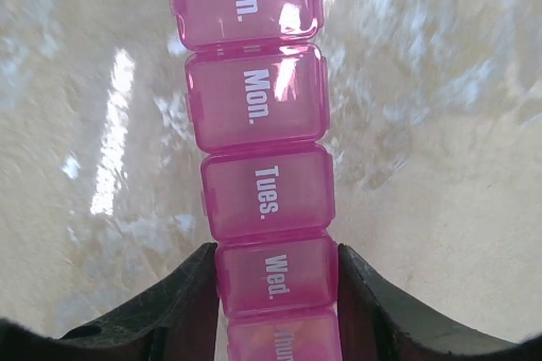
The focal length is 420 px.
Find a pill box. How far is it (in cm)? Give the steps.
Location: (251, 99)
Edge pixels: (188, 104), (326, 92)
Span in the image = √((326 - 188)² + (104 - 92)²) = 139 px
Physical span ≈ 4.0 cm
Distance from the camera = focal length × physical span / span in the image = 420 × 4.0 / 139 = 12.1 cm
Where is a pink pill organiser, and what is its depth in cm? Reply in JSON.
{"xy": [280, 346], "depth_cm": 14.6}
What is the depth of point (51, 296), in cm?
18.9
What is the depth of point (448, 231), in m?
0.205
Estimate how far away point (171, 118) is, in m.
0.179
